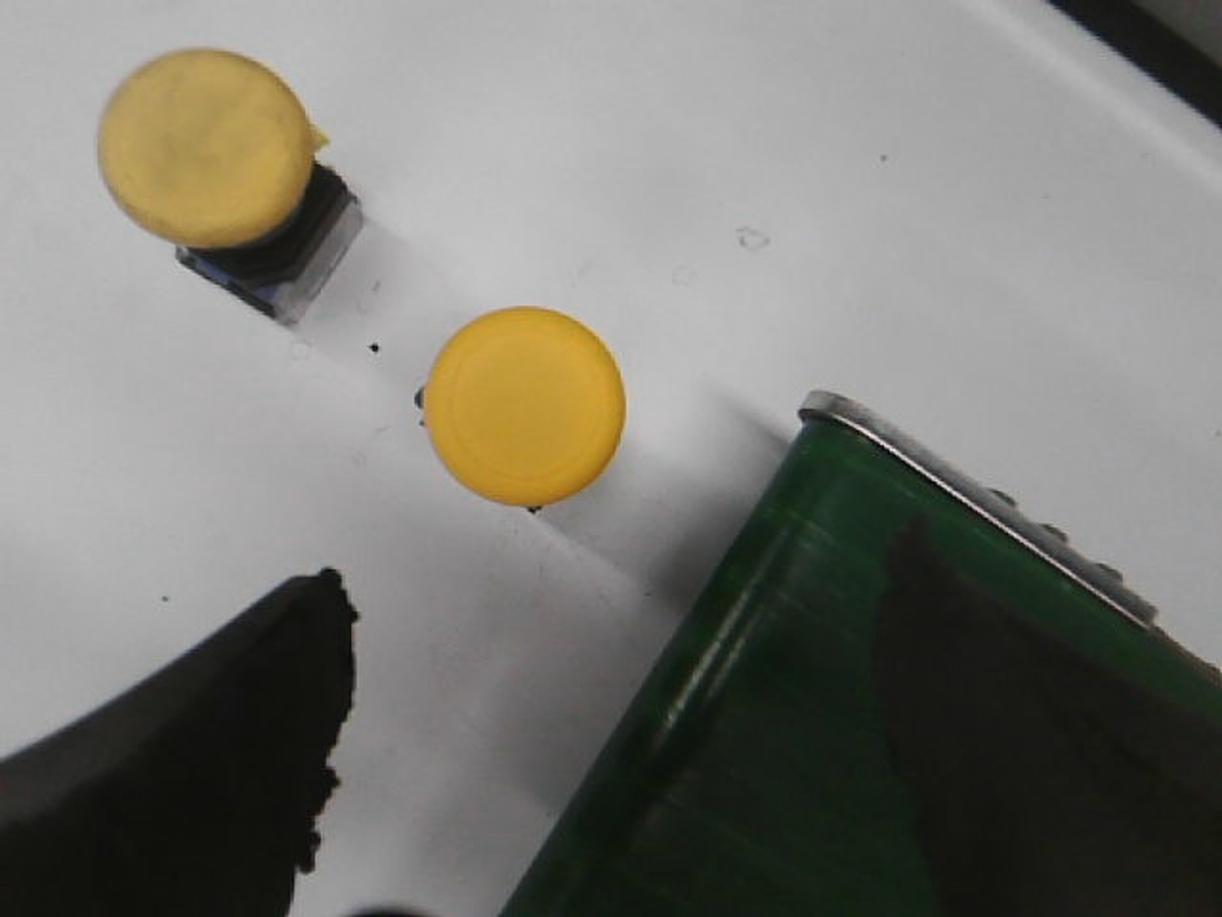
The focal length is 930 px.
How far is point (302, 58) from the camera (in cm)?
25.2
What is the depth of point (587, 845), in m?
0.180
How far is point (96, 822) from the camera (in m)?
0.073
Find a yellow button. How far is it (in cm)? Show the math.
Pixel: (524, 392)
Endpoints: (436, 361), (614, 450)
Apparent span = sqrt((614 - 436)^2 + (450 - 361)^2) = 199 px
Actual span: about 3.8 cm
Distance = focal length * actual span / apparent span = 930 * 3.8 / 199 = 17.8 cm
